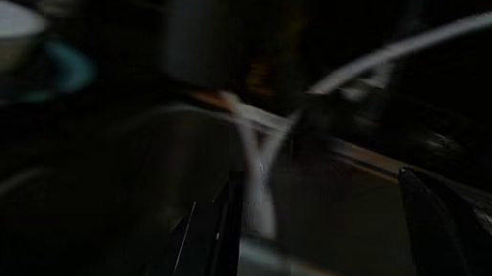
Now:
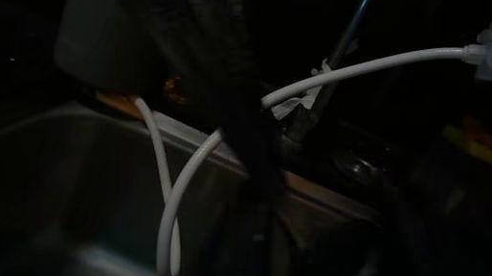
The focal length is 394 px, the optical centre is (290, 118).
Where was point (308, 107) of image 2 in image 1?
[381, 87]
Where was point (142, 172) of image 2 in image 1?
[234, 156]
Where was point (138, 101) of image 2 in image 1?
[224, 93]
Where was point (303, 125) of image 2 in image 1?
[378, 106]
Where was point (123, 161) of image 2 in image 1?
[218, 147]
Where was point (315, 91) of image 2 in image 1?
[382, 71]
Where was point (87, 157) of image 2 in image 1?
[188, 145]
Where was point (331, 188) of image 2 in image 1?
[408, 162]
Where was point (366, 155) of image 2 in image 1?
[444, 130]
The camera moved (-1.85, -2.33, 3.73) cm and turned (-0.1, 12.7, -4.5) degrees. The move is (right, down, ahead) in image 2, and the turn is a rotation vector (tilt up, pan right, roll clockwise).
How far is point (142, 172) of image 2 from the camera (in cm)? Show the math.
In image 1: (234, 156)
Lens distortion: small
With the camera's turn undone = (234, 156) rotated by (0.1, -12.7, 4.5) degrees = (137, 149)
Disparity in y = 149 - 172 = -23 px
Pixels from centre = 149 - 118 = 31 px
Depth = (focal length × move down - pixels from centre × move ahead) / disparity = (394 × (-2.33) - 31 × 3.73) / (-23) = (-918.02 - 115.63) / (-23) = -1033.65 / (-23) = 44.9 cm
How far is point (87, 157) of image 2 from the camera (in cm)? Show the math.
In image 1: (188, 145)
Lens distortion: small
With the camera's turn undone = (188, 145) rotated by (0.1, -12.7, 4.5) degrees = (85, 134)
Disparity in y = 134 - 157 = -23 px
Pixels from centre = 134 - 118 = 16 px
Depth = (focal length × move down - pixels from centre × move ahead) / disparity = (394 × (-2.33) - 16 × 3.73) / (-23) = (-918.02 - 59.68) / (-23) = -977.7 / (-23) = 42.5 cm
